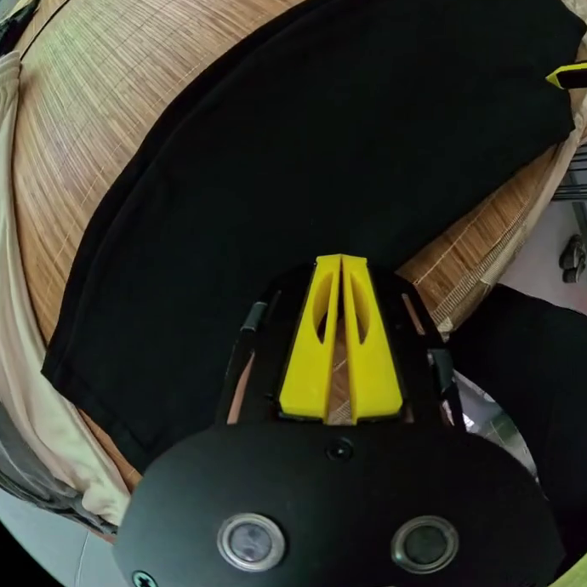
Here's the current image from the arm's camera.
(1) What's the depth to point [196, 295]? (Unit: cm) A rough figure will do. Write numbers in words.
Solution: sixteen centimetres
(2) Could you tell me how far apart point [326, 118] and point [328, 145] really are? (Unit: cm) A rough figure will do. Write numbers in words.
Solution: two centimetres
(3) What's farther from the viewpoint: point [448, 257] or point [328, 145]?
Solution: point [448, 257]
(4) How far away from the viewer does point [524, 224] sit? (Unit: cm) A rough figure will do. Write numbers in words.
Solution: fifteen centimetres
(5) Does point [154, 181] or point [436, 312] sit farther from the camera?
Solution: point [436, 312]
(6) Let me know the depth of point [326, 118]. (Unit: cm) A rough figure will do. Write numbers in words.
Solution: thirteen centimetres
